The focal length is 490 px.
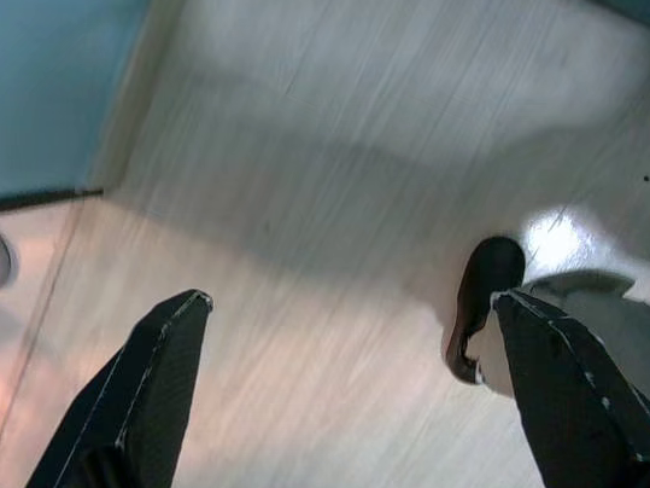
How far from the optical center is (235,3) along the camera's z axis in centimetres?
60.5

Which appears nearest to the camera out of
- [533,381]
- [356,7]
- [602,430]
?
[602,430]

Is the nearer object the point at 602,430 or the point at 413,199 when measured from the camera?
the point at 602,430

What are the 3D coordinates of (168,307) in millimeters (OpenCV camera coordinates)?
(-31, 13, 98)

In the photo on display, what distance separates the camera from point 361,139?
61.4 cm

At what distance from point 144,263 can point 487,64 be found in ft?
1.71

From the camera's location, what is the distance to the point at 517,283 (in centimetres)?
59.0

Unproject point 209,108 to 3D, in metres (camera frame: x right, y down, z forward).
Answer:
(-0.151, -0.178, 0.635)

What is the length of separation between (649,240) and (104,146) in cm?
69.5

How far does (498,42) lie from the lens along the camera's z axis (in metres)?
0.57

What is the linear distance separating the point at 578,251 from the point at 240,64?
484 mm

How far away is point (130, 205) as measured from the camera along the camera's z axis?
67.2cm

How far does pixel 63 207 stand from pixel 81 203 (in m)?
0.03

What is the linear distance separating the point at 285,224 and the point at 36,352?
444mm

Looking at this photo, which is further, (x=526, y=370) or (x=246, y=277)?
(x=246, y=277)

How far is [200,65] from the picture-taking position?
0.62 metres

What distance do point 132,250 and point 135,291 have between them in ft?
0.20

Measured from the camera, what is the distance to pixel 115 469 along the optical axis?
6.7cm

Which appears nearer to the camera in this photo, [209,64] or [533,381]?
[533,381]

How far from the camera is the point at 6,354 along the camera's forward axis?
0.76 m

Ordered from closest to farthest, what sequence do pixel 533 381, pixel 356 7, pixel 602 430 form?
pixel 602 430 → pixel 533 381 → pixel 356 7

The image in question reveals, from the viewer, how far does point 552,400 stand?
0.287ft

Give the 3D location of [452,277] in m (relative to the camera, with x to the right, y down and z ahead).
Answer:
(0.163, 0.042, 0.628)
